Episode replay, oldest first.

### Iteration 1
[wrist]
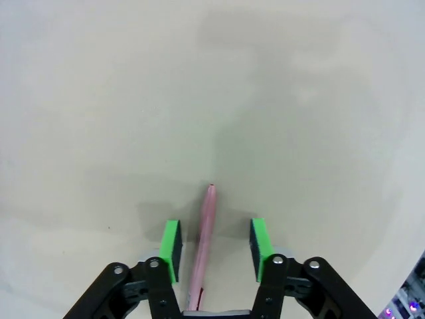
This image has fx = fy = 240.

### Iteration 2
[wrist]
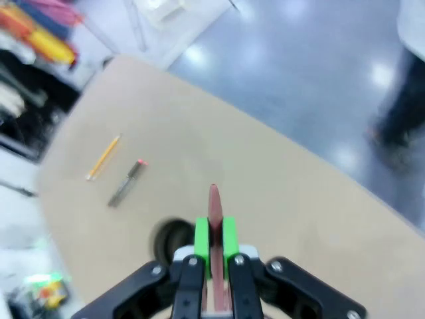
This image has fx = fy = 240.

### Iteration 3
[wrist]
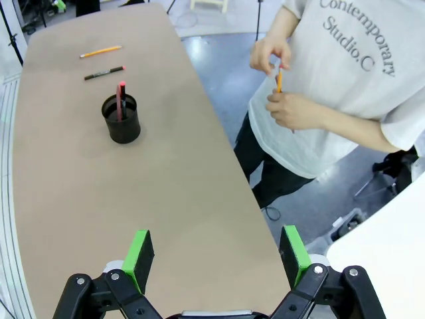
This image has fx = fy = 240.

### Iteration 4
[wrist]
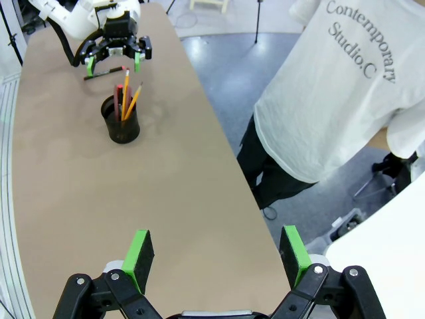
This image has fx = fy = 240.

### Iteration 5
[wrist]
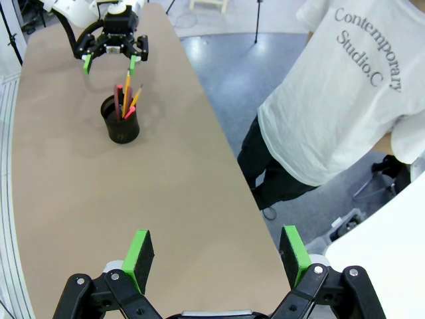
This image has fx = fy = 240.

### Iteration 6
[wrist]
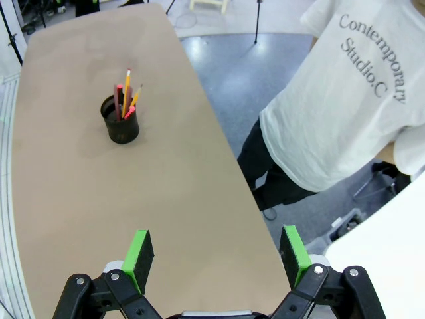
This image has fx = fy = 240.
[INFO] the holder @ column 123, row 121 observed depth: 50 cm
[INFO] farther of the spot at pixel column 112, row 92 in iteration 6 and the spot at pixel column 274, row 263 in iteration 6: The spot at pixel column 112, row 92 in iteration 6
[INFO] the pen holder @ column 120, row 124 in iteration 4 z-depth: 51 cm
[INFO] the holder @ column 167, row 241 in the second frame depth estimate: 36 cm
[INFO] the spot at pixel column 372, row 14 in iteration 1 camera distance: 11 cm
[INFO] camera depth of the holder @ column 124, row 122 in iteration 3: 51 cm
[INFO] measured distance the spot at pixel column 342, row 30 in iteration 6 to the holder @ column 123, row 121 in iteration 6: 52 cm
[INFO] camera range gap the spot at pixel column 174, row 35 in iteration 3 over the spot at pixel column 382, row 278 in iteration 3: 25 cm
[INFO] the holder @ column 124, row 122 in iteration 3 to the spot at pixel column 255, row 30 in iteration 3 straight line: 249 cm
